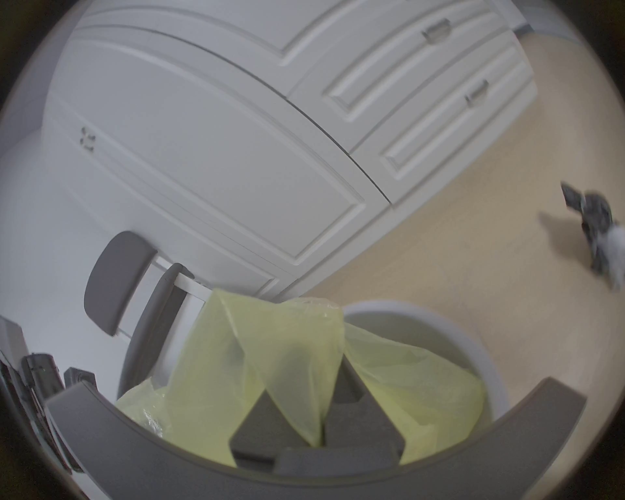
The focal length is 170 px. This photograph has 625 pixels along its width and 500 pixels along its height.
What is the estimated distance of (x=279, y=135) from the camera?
0.323 m

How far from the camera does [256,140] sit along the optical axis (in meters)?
0.326

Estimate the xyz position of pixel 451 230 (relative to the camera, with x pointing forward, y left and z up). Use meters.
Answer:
(0.332, -0.332, 0.049)

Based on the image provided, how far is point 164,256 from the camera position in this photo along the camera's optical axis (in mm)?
532

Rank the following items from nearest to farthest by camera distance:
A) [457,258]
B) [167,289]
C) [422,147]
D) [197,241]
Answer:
[167,289] → [457,258] → [422,147] → [197,241]

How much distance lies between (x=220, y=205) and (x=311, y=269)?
36.1 cm

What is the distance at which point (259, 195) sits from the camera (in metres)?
0.413

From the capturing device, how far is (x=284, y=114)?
293mm

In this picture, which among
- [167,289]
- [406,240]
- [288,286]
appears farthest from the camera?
[288,286]

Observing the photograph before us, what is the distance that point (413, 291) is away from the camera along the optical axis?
34.3cm

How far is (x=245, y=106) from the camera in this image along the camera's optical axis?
0.905ft

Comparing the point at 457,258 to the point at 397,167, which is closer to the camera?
the point at 457,258

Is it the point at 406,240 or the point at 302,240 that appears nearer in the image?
the point at 406,240

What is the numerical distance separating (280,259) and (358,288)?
10.54 inches

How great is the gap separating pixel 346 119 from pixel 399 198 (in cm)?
24.5

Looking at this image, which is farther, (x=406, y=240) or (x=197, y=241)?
(x=197, y=241)

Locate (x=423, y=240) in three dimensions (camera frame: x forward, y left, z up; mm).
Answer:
(387, -286, 26)

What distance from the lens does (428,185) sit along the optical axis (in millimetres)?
398

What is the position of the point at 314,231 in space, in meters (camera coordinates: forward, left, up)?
(0.491, -0.007, 0.056)

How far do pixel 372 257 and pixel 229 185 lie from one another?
45.8 cm

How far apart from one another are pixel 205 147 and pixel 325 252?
1.463ft

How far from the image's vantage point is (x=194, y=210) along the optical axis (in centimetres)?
42.8

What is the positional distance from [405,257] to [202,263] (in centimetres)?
67.7
